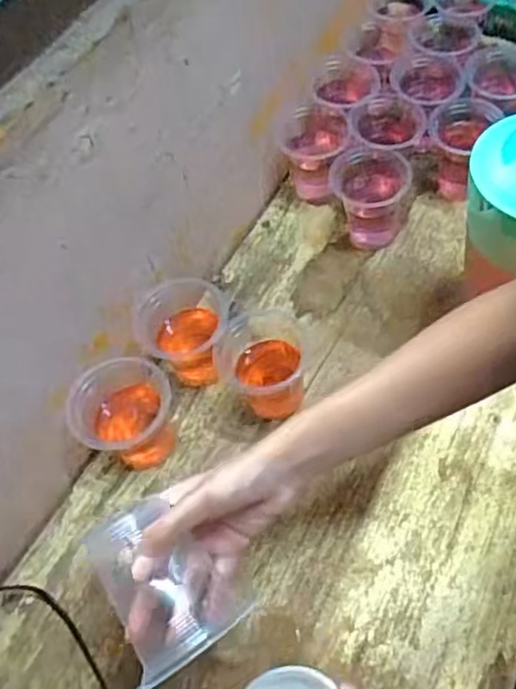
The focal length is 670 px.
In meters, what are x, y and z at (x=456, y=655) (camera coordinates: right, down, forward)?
(0.170, 0.262, 0.548)

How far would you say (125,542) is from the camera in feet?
1.533

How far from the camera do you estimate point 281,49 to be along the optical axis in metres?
0.775

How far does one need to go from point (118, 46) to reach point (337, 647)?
1.675ft

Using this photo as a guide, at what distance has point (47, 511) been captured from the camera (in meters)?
0.678

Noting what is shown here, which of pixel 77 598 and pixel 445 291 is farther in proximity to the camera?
pixel 445 291

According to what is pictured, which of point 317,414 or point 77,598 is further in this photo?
point 77,598

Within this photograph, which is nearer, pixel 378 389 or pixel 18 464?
pixel 378 389

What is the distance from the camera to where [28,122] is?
476mm

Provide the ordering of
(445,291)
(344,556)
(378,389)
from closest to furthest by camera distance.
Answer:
(378,389) → (344,556) → (445,291)

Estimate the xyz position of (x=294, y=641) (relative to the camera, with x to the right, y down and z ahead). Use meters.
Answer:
(0.036, 0.253, 0.580)

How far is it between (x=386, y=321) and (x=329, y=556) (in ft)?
0.838

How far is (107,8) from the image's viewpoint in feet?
1.679

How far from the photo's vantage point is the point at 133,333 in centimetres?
67.1

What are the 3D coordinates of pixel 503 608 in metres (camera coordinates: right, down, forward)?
(0.215, 0.229, 0.556)

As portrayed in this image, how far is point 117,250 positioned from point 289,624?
36.0 cm

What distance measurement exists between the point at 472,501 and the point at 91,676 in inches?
14.25

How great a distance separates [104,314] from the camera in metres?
0.644

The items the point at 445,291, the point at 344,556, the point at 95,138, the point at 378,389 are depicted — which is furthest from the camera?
the point at 445,291

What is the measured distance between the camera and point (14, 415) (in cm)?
59.8

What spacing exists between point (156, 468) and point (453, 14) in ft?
2.216

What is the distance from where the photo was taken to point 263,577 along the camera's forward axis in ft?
2.008

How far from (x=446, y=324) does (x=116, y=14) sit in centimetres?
33.0
